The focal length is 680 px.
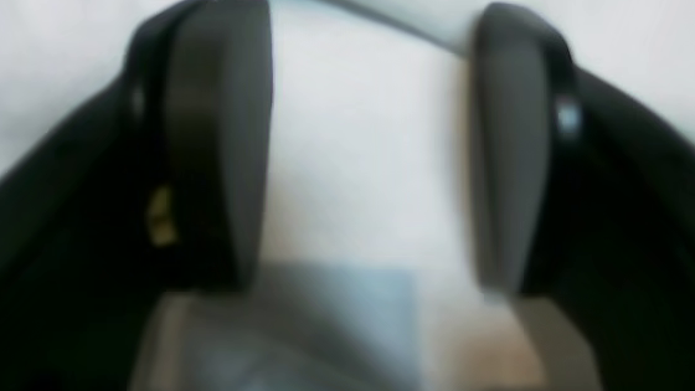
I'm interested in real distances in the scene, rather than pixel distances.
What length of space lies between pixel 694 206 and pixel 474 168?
0.043m

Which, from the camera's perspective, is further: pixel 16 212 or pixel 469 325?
pixel 469 325

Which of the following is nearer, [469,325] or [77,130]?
[77,130]

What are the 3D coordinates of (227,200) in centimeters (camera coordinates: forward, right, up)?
(9.1, -1.6, 0.0)

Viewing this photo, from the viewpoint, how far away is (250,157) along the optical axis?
0.098m

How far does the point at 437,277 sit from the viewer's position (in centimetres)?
11.4

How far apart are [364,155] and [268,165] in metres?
0.015

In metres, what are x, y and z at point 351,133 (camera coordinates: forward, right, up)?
(0.108, 0.001, 0.010)

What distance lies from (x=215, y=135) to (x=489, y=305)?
5.8 cm

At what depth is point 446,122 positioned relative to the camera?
0.108 meters

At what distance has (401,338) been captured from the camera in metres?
0.114

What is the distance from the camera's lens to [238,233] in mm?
95

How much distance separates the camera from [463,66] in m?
0.109

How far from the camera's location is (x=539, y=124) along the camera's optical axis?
8.5 centimetres

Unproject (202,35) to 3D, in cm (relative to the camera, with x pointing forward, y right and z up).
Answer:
(8.6, -1.8, 2.1)

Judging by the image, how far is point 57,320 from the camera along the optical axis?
0.075 m

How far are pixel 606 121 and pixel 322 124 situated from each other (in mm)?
44

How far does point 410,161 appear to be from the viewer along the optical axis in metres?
0.108

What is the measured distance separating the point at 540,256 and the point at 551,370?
1.44 inches

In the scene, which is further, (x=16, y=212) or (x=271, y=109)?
(x=271, y=109)

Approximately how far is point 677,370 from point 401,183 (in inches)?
1.93
